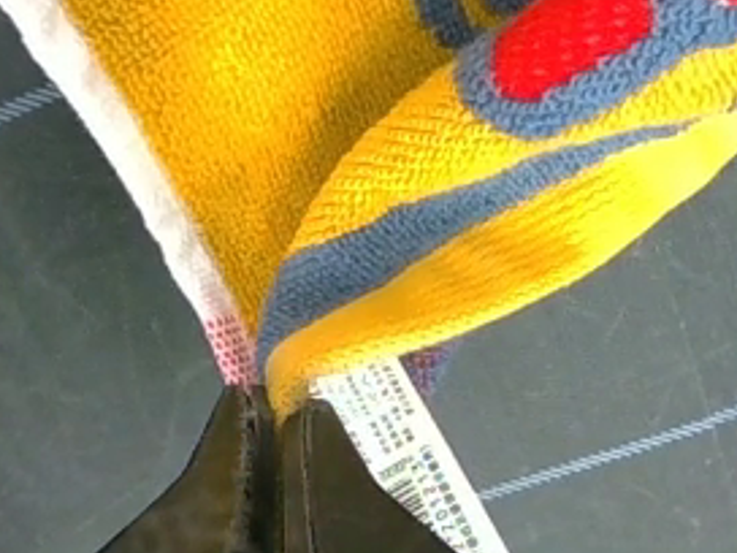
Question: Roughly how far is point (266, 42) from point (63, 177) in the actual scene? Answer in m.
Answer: 0.048 metres

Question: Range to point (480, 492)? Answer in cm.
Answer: 21.6 centimetres

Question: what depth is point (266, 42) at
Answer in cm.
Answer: 16.1 centimetres

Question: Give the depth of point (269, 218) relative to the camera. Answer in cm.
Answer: 16.4 centimetres

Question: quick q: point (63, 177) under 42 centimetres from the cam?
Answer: Yes

